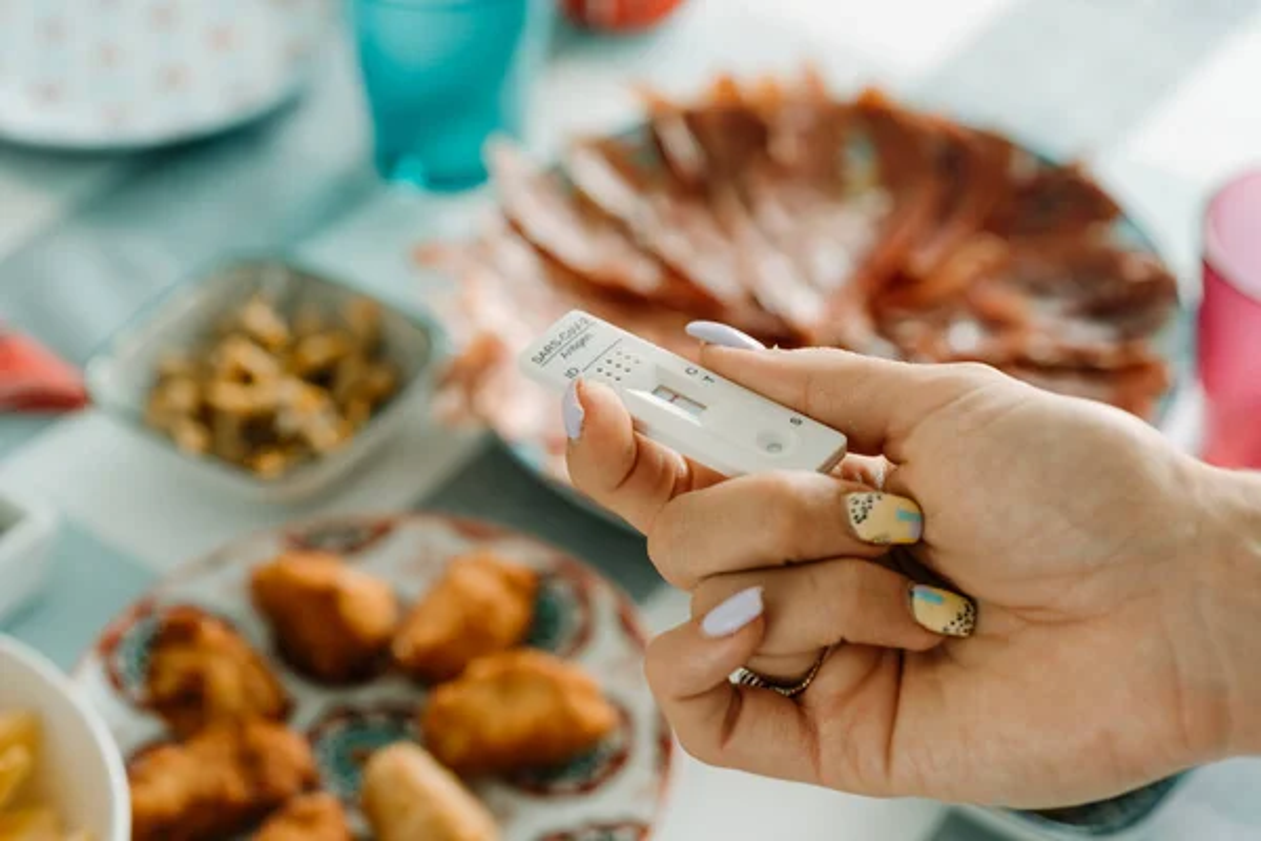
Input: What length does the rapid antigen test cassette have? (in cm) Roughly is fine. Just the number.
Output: 7
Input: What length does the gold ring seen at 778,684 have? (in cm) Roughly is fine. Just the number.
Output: 2
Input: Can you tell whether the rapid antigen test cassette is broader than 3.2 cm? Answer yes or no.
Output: No
